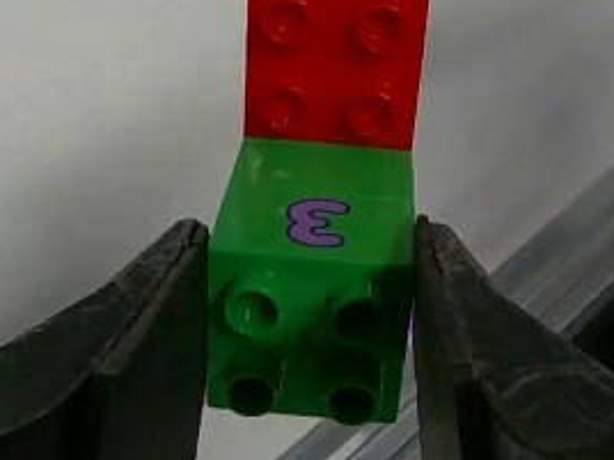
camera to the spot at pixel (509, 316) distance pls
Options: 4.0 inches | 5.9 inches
4.0 inches
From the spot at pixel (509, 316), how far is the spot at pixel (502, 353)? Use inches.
0.5 inches.
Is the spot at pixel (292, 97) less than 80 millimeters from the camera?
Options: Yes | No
No
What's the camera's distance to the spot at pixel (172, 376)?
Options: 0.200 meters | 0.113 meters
0.113 meters
